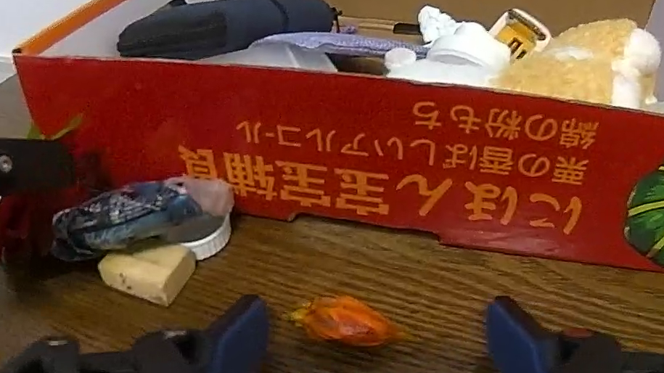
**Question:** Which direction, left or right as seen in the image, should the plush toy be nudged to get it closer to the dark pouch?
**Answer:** left

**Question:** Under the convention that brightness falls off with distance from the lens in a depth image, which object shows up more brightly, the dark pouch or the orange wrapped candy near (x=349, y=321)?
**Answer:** the orange wrapped candy

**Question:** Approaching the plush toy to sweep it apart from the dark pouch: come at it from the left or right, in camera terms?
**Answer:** left

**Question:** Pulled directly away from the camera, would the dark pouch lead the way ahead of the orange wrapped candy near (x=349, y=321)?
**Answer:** yes

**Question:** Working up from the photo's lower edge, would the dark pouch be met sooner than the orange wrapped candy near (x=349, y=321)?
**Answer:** no

